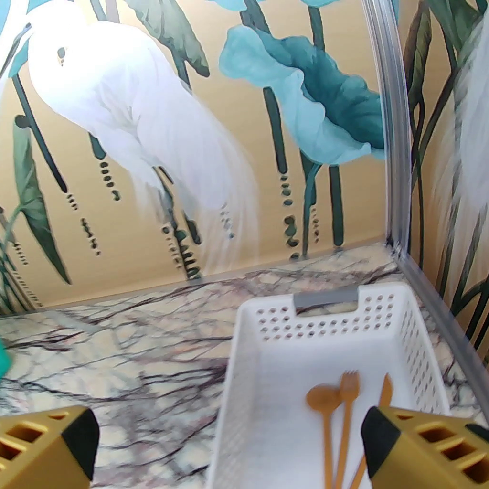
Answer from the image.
Operator: How far forward until the jaws are level with the white basket at 321,312 in centimetres?
Robot: ~24.3 centimeters
Operator: How far must I translate sideways so my jaws align with the white basket at 321,312 in centimetres?
Robot: 10.6 centimeters to the right
